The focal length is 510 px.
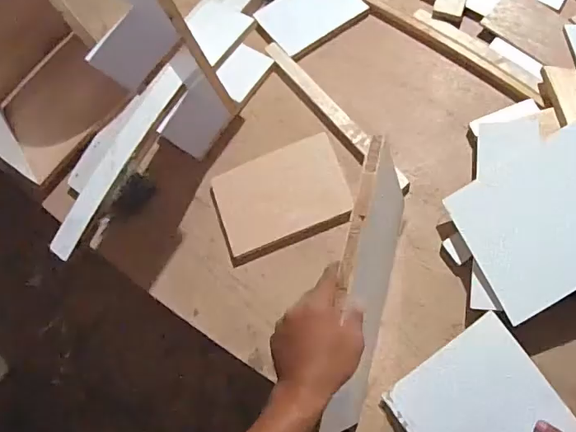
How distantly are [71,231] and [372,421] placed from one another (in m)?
0.61

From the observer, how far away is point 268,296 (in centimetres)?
80.9

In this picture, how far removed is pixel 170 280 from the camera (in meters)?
0.85

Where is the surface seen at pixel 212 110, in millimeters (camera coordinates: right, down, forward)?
(-137, -190, 890)

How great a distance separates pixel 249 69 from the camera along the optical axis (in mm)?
901

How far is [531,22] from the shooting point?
31.91 inches

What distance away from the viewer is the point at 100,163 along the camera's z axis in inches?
34.64

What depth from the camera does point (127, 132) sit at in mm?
890

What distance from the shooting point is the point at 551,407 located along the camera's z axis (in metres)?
0.58

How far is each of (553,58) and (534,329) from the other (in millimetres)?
481

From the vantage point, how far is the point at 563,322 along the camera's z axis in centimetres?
64.5

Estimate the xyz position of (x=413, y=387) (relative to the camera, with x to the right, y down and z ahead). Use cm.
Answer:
(17.9, 25.0, 69.0)

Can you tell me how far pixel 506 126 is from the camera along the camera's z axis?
0.73 metres

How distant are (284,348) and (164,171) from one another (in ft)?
1.64

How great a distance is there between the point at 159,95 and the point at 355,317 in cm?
59.3

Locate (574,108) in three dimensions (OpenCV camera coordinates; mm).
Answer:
(456, -187, 717)
